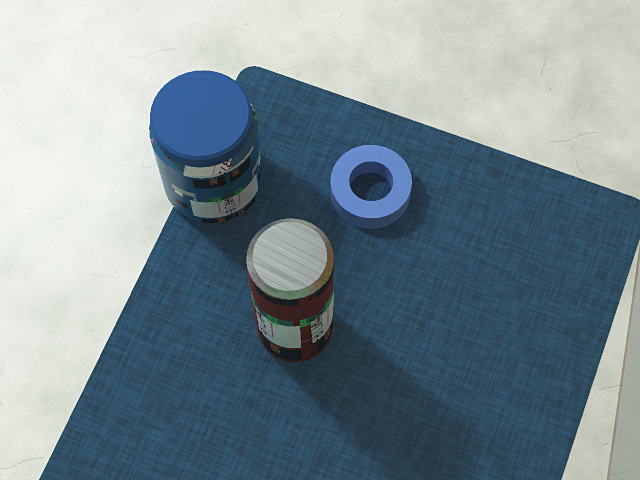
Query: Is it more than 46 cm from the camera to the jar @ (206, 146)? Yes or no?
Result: yes
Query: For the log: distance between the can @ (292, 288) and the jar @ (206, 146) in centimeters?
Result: 13 cm
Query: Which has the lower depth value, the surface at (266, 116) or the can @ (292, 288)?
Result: the can @ (292, 288)
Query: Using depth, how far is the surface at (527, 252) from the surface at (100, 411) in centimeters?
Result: 32 cm
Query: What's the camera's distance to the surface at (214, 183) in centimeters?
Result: 83 cm
